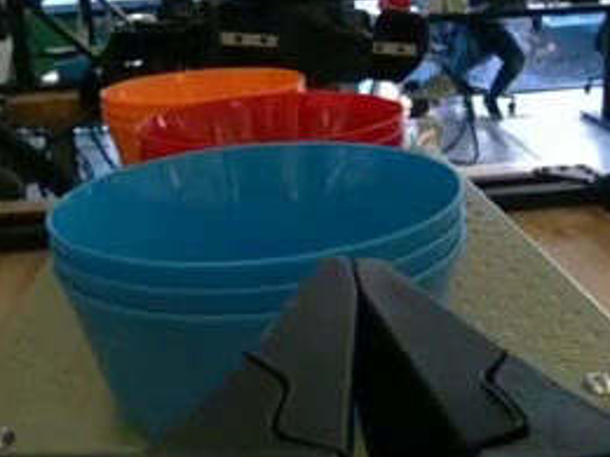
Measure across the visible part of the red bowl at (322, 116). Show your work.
Real size ≈ 12.3 cm
Opposite edges: (139, 130), (401, 115)
Size in the image = √((401 − 139)² + (130 − 115)²) = 262 px
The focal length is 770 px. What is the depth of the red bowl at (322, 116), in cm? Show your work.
Distance from the camera = focal length × real size / size in the image = 770 × 12.3 / 262 = 36.1 cm
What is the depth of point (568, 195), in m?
0.80
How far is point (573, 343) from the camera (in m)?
0.24
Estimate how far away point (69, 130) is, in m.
1.78
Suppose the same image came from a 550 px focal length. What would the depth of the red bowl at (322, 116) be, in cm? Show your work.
Distance from the camera = focal length × real size / size in the image = 550 × 12.3 / 262 = 25.8 cm
